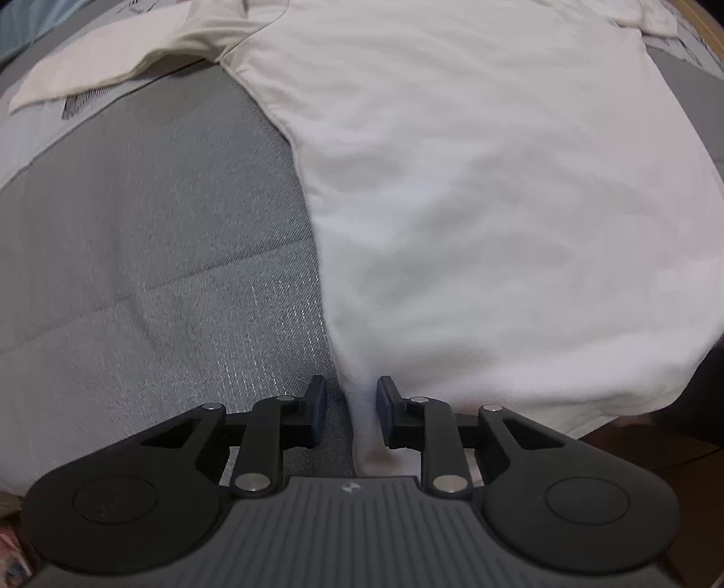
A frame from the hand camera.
Operator: So how far away from us is the grey bed cover at (148, 235) in this picture?
Robot: 189 millimeters from the camera.
Operator: Can you measure the white long-sleeved shirt at (488, 191) to the surface at (228, 111)?
Robot: Just about 185 millimeters.
Operator: Work out whether the surface at (502, 187) or the surface at (521, 491) is the more distant one.
Robot: Farther: the surface at (502, 187)
Operator: Looking at this photo, what's the depth of the white long-sleeved shirt at (488, 191)?
Robot: Approximately 179 millimeters.
Operator: Range to the surface at (459, 127)?
Robot: It's about 188 millimeters away.
Operator: Range to the surface at (425, 234)?
Robot: 176 millimeters.
